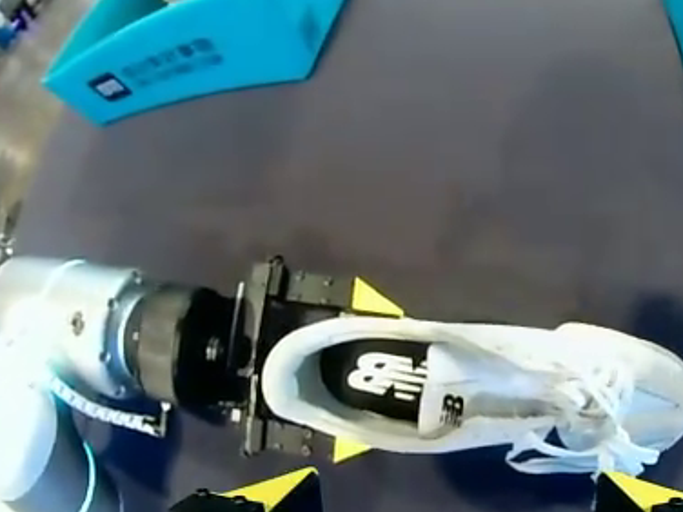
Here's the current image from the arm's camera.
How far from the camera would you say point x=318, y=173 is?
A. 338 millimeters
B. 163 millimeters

A. 338 millimeters

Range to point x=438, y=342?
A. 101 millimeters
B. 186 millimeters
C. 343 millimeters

B. 186 millimeters

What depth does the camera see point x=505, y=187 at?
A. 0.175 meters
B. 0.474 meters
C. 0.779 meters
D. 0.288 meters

D. 0.288 meters

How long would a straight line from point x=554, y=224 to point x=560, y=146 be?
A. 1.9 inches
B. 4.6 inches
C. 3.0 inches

C. 3.0 inches

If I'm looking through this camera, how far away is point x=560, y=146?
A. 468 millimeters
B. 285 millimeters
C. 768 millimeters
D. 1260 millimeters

B. 285 millimeters

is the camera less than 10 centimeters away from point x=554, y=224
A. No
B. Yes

A. No

